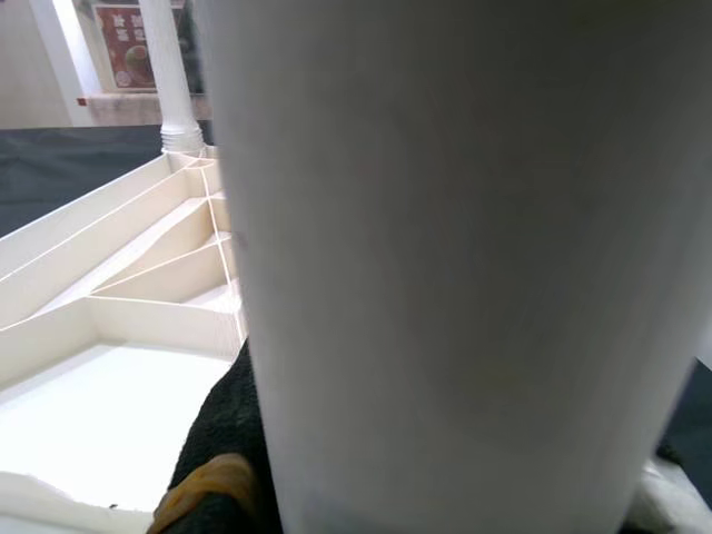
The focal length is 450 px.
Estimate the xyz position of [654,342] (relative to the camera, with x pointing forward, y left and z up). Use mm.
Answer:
(56, -37, -10)

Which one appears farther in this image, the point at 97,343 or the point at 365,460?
the point at 97,343

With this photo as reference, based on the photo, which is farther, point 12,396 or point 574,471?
point 12,396

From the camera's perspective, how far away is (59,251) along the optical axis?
0.301 m

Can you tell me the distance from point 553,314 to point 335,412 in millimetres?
31

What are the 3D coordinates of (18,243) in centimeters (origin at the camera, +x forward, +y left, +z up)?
(30.1, 22.9, 1.4)

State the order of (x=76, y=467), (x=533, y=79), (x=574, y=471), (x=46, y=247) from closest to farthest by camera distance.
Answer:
(x=533, y=79) < (x=574, y=471) < (x=76, y=467) < (x=46, y=247)

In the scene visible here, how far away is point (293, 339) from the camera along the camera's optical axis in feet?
0.193

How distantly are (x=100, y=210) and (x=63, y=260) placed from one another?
0.251ft

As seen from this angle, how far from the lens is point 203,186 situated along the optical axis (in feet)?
1.329

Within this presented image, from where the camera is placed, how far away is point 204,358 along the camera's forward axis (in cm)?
23.3

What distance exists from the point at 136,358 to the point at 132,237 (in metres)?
0.148

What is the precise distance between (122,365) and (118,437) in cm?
4.7

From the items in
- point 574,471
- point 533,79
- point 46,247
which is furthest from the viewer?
point 46,247

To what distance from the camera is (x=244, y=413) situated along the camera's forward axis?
6.8 cm

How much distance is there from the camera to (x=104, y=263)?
0.319m

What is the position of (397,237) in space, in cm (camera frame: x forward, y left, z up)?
(4.9, -0.4, 0.3)

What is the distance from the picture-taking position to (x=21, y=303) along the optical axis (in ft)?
0.856

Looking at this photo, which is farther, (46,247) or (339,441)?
(46,247)

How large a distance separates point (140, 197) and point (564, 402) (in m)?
0.390

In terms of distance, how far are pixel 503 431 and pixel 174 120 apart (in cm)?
52.5

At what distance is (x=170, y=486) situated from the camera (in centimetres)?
6.2

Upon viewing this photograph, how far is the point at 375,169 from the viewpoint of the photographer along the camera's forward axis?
0.153 ft
